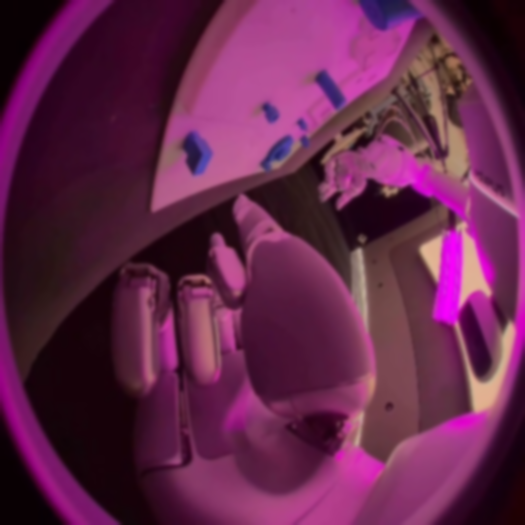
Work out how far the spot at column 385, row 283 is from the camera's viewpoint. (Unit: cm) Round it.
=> 153
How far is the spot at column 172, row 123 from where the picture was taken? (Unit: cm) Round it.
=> 8
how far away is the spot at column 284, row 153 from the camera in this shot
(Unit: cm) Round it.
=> 27
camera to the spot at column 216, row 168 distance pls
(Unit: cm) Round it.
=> 18
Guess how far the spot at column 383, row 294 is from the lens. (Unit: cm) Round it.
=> 146
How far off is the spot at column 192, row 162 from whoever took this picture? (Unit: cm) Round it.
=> 10
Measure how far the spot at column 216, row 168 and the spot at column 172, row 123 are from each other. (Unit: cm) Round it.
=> 10
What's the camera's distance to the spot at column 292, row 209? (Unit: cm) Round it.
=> 135
